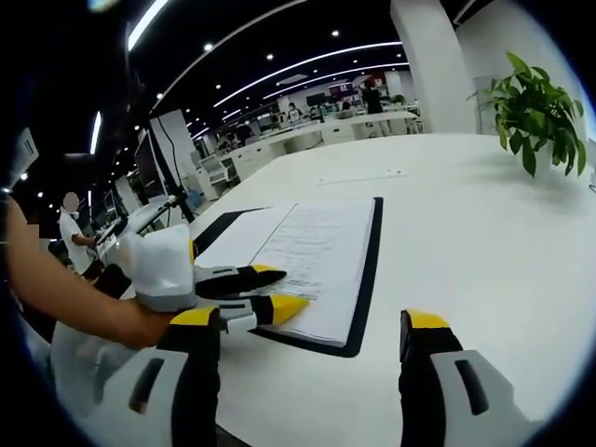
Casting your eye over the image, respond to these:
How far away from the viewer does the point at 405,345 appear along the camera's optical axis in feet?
0.353

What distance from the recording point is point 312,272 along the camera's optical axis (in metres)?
0.259

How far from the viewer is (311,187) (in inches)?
21.82

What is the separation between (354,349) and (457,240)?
8.28 inches

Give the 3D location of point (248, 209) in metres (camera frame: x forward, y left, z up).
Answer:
(0.565, 0.170, 0.057)

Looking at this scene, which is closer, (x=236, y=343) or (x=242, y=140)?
(x=236, y=343)

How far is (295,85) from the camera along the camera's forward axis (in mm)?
5177

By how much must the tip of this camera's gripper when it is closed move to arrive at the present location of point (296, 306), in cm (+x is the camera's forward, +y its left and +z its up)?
(8.0, 1.4, -2.5)

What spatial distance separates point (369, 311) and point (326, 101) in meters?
5.979

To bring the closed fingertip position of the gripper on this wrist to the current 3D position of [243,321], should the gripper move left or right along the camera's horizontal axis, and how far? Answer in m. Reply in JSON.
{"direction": "left", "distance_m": 0.064}

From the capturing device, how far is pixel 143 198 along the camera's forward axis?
13.713 feet

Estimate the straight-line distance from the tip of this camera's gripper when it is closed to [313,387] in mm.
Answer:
89

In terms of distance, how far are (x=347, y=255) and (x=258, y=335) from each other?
0.158 metres

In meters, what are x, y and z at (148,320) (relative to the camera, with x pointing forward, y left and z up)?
(0.129, 0.152, -0.090)

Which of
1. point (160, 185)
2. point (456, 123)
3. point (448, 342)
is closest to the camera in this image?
point (448, 342)

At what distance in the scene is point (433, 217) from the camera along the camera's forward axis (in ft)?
0.936

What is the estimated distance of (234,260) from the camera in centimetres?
34.6

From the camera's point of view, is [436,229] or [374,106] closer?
[436,229]

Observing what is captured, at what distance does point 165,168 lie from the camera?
0.522 m

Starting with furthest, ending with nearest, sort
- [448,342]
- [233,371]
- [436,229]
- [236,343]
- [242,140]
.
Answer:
[242,140]
[436,229]
[236,343]
[233,371]
[448,342]

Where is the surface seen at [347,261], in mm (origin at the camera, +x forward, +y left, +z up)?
(256, -56, -44)

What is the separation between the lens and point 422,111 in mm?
2077

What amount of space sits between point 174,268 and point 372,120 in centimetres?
252.1

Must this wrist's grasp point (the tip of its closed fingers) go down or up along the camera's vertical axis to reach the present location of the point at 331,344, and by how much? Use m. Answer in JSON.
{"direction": "down", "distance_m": 0.054}

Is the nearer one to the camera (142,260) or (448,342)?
(448,342)

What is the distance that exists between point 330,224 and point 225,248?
0.228 metres

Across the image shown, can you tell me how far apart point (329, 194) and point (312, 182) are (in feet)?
0.431
